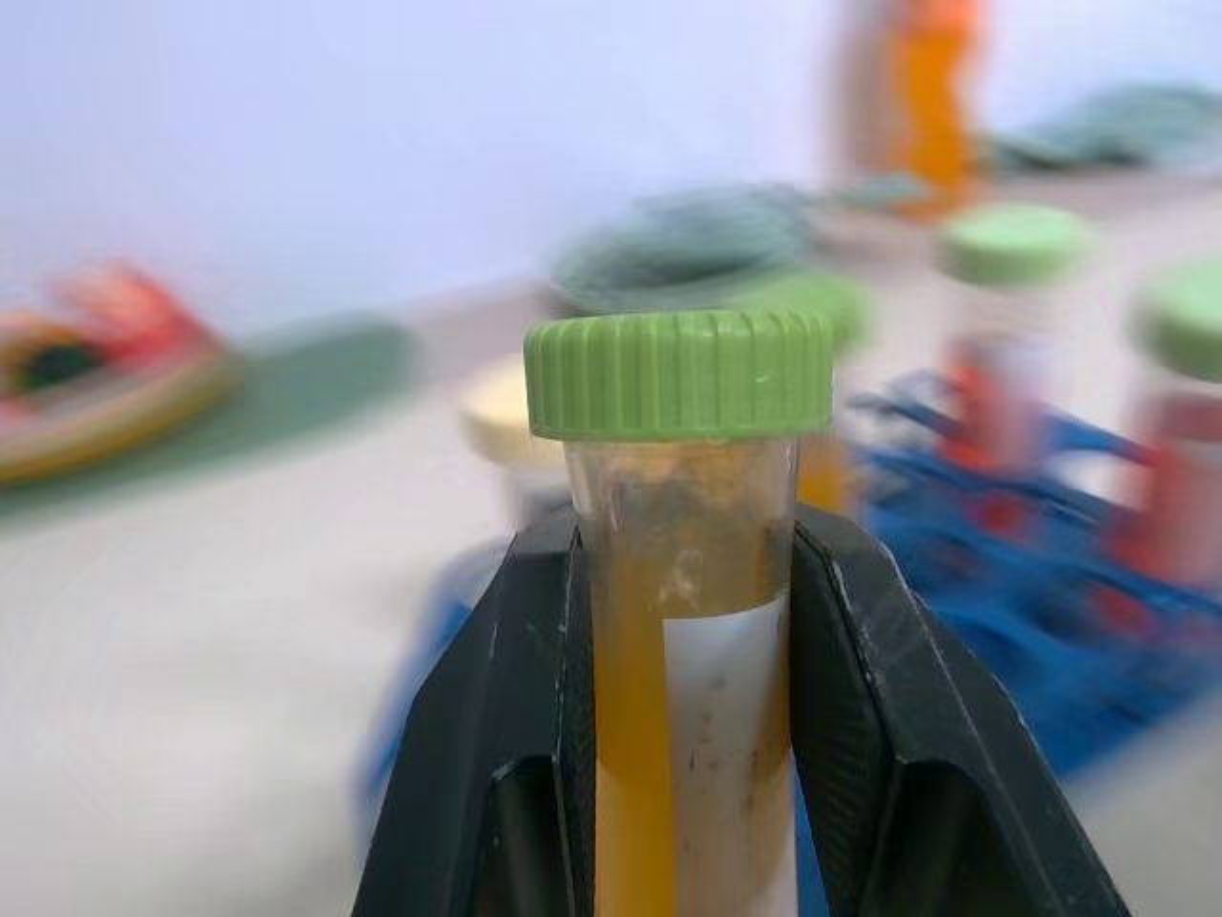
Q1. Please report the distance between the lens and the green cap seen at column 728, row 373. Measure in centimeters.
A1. 7.2

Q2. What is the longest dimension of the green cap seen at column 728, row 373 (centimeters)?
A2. 3.2

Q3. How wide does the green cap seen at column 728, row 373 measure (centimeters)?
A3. 1.2

